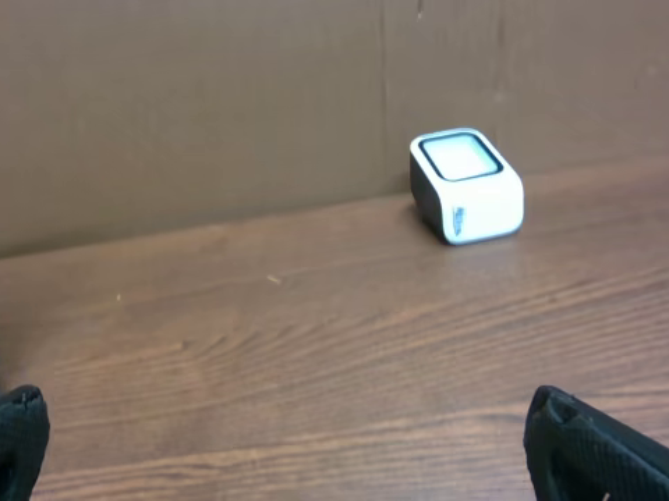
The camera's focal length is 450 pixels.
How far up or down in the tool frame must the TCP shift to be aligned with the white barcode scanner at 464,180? 2.7 inches down
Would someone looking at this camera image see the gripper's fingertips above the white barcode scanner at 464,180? no
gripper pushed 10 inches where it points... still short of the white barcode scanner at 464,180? yes
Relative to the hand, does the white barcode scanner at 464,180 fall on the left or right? right
